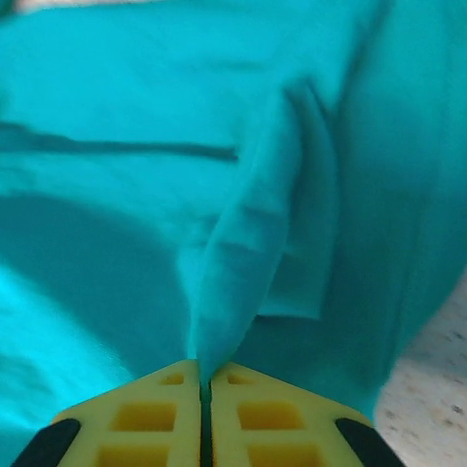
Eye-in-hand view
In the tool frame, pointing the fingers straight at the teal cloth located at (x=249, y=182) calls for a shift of 17 mm to the right and 27 mm up.
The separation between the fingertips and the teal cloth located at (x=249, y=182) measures 78 mm.
